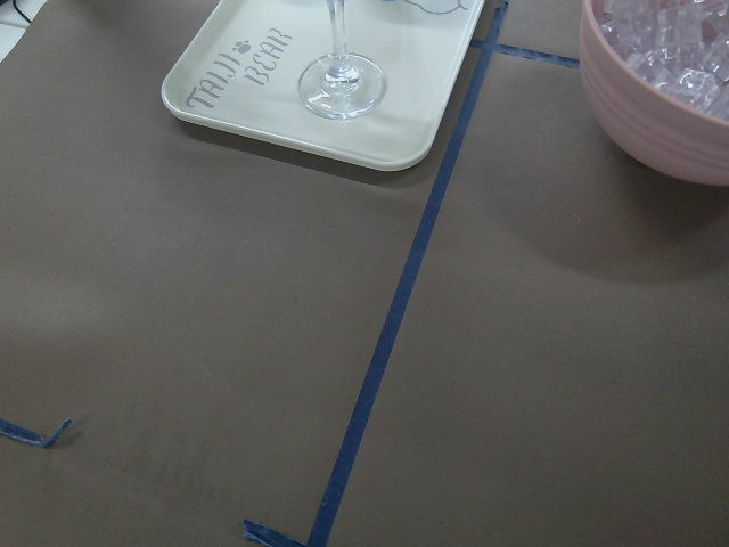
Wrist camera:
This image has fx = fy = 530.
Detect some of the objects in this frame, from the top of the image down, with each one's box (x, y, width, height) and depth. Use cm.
white tray: [162, 0, 322, 171]; 43.9 cm
pink bowl: [580, 0, 149, 186]; 30.5 cm
clear wine glass: [298, 0, 88, 120]; 42.0 cm
blue tape strip: [244, 0, 264, 547]; 28.3 cm
clear ice cube: [656, 5, 50, 42]; 35.5 cm
clear ice cube: [706, 13, 23, 22]; 36.4 cm
clear ice cube: [600, 19, 40, 40]; 34.5 cm
clear ice cube: [704, 36, 25, 48]; 34.6 cm
blue tape strip: [495, 43, 85, 25]; 43.1 cm
clear ice cube: [626, 51, 49, 38]; 34.6 cm
clear ice cube: [663, 68, 58, 44]; 30.7 cm
clear ice cube: [708, 85, 21, 36]; 32.1 cm
blue tape strip: [0, 418, 73, 30]; 31.3 cm

